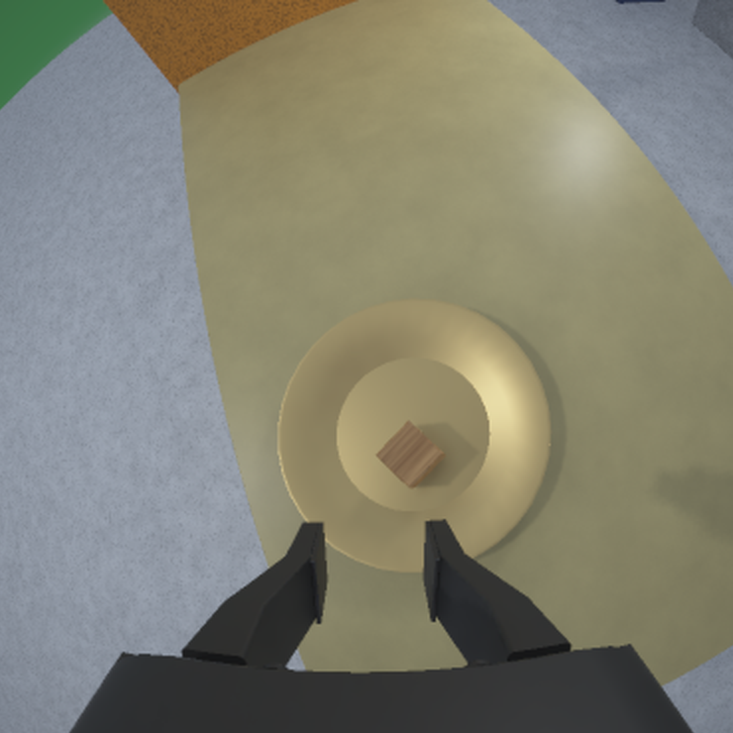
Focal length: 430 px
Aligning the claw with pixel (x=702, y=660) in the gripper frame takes 31.9 cm right and 23.8 cm down.
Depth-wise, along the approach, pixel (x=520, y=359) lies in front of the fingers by 24.0 cm.
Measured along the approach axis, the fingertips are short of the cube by 21.0 cm.
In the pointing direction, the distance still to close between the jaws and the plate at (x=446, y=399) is 25.9 cm.
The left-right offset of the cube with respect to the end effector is 3.1 cm right.
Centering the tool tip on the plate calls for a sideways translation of 6.7 cm right.
